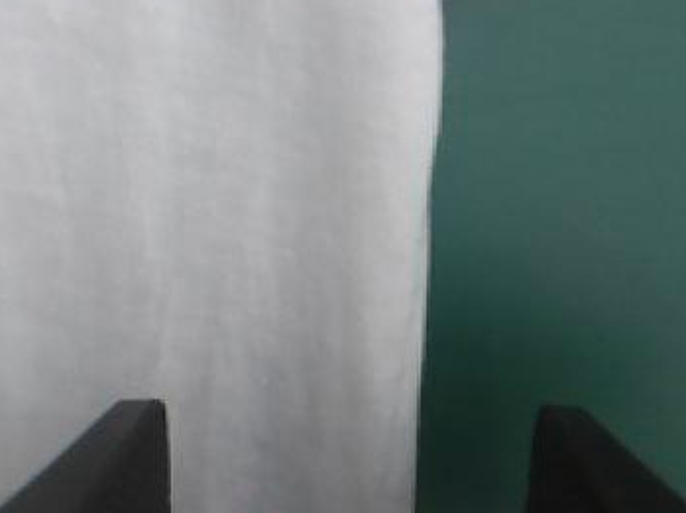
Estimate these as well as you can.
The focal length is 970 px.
Looking at this frame, how far are the fingertips from the T-shirt at (x=50, y=128)?
A) 2.5 inches
B) 4.5 inches
-> A)
